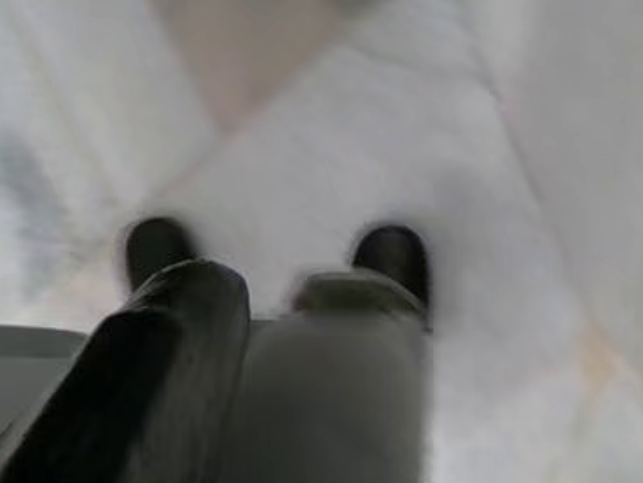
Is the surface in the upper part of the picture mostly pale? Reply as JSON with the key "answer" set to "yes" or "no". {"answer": "yes"}
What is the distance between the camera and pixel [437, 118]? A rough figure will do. Approximately 570 mm.
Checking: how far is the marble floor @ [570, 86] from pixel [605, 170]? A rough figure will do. Somewhere around 74 mm.
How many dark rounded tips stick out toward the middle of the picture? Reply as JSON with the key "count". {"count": 2}
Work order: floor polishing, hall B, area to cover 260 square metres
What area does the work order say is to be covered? The work order says to cover 260 square metres.
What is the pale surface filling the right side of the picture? A marble-like floor
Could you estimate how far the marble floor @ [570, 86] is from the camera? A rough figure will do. 549 mm.
